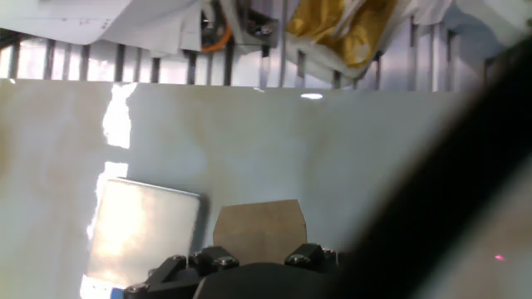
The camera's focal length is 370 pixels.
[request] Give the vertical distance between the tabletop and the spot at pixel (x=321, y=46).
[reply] 4.0 centimeters
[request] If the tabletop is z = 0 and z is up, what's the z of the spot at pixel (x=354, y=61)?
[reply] 2.5 centimeters
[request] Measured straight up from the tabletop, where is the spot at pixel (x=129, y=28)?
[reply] 3.2 centimeters
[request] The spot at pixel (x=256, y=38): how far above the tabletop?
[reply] 2.0 centimeters
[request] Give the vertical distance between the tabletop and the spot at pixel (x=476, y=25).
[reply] 3.5 centimeters
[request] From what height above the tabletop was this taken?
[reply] 40.3 centimeters
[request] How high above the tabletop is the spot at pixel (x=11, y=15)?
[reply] 1.8 centimeters
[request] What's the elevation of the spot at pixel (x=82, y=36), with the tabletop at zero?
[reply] 3.2 centimeters
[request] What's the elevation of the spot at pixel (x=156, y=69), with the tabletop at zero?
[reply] 0.0 centimeters
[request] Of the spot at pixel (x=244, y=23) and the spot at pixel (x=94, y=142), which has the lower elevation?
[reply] the spot at pixel (x=94, y=142)
